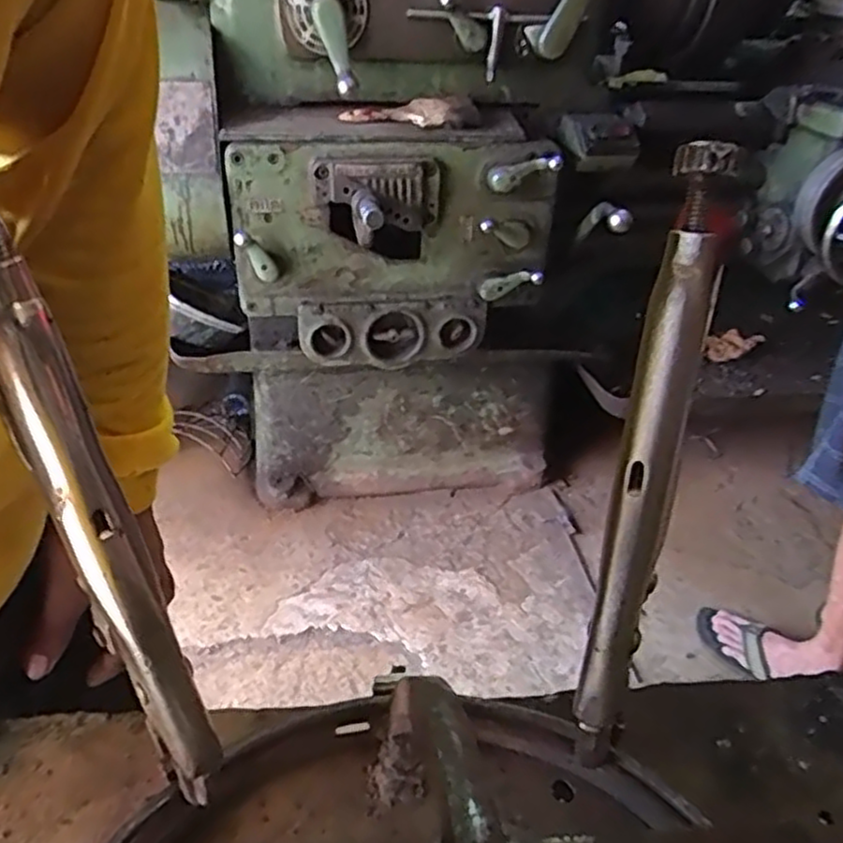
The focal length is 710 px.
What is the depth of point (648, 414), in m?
0.184
